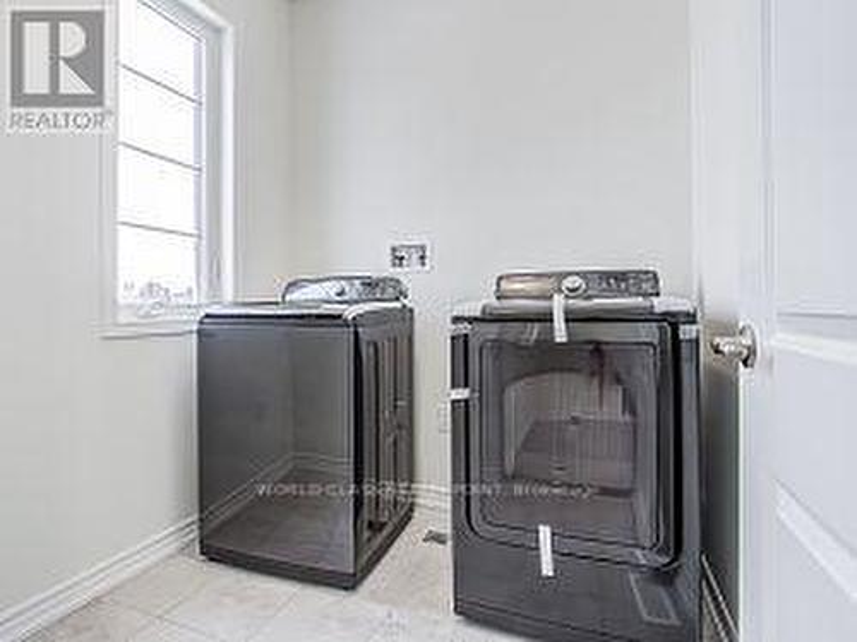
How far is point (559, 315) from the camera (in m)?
1.47
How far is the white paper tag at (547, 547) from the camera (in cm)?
151.2
